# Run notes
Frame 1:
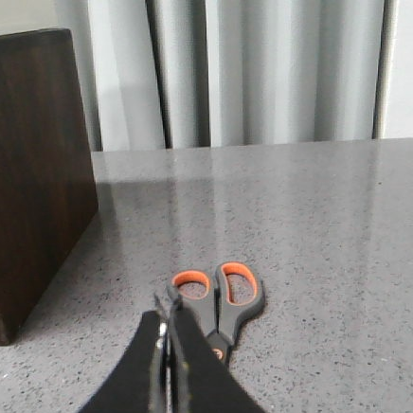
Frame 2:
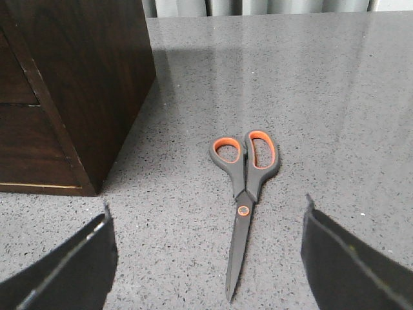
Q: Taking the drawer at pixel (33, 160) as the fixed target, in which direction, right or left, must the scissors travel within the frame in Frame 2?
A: Left.
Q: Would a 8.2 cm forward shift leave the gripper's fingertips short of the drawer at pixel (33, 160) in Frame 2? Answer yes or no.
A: Yes.
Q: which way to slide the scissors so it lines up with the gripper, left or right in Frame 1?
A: Left.
